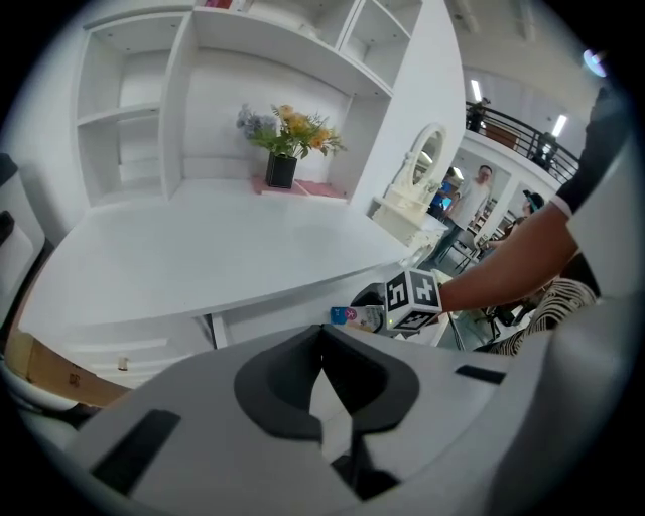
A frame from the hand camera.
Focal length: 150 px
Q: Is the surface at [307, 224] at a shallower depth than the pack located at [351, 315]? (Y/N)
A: N
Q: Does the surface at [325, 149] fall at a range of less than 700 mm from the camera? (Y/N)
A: Y
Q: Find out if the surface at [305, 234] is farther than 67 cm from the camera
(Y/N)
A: N
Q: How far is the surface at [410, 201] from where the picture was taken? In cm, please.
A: 119.2 cm
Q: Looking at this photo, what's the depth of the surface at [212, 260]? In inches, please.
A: 8.7 in
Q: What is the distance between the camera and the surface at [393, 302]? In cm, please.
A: 21.4 cm
